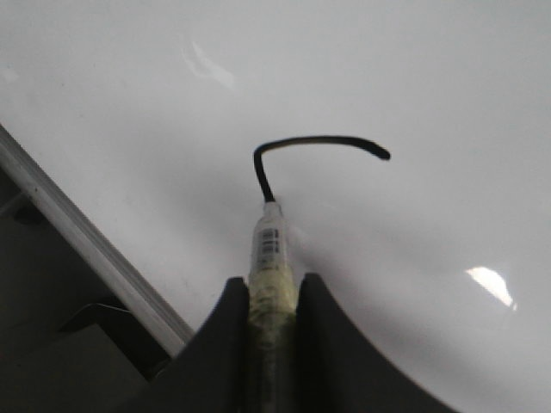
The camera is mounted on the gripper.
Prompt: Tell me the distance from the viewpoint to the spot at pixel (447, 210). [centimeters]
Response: The spot at pixel (447, 210) sits about 15.4 centimeters away.

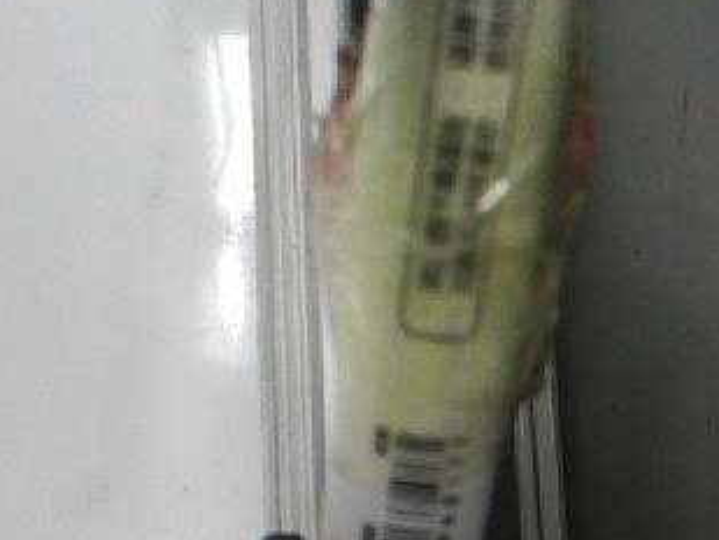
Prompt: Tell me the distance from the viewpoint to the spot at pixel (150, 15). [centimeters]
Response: The spot at pixel (150, 15) sits about 21.7 centimeters away.

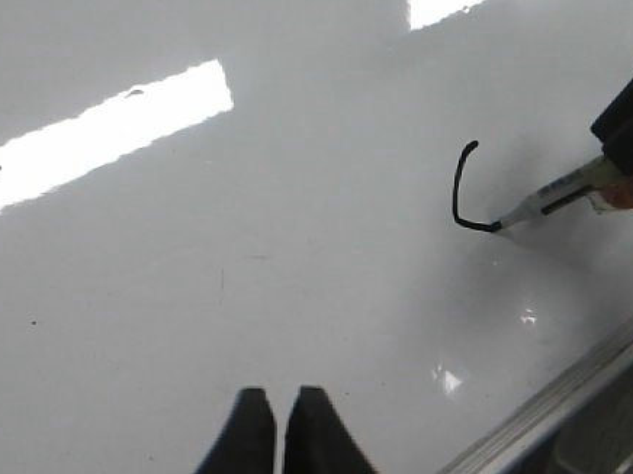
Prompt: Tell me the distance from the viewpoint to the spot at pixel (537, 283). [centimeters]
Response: The spot at pixel (537, 283) sits about 40.3 centimeters away.

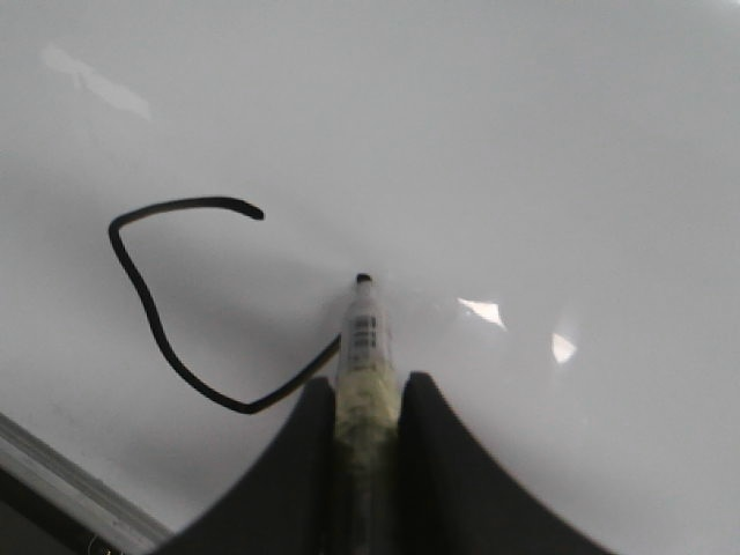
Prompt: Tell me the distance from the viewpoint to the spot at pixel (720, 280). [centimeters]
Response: The spot at pixel (720, 280) sits about 16.8 centimeters away.

